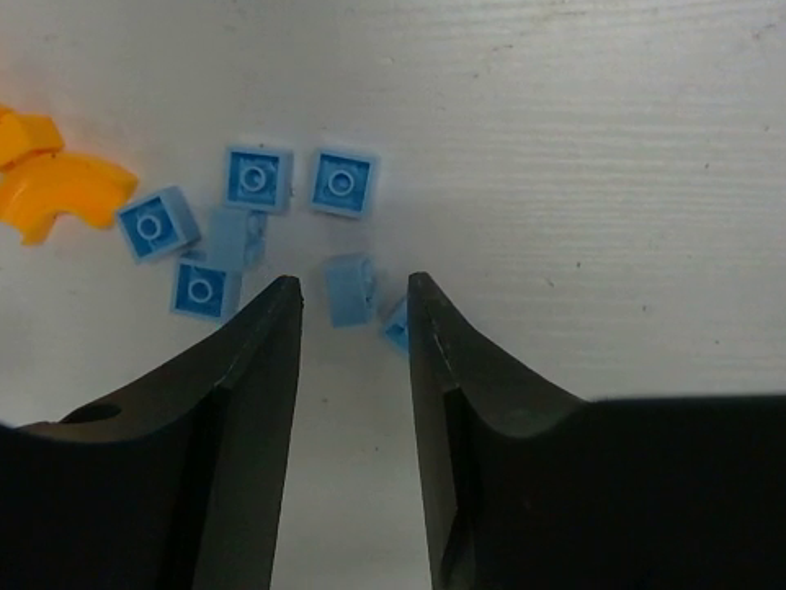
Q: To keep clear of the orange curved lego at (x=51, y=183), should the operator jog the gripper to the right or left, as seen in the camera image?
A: right
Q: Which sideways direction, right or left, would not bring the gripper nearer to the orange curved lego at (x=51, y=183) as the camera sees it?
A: right
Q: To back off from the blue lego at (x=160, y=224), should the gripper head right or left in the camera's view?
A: right
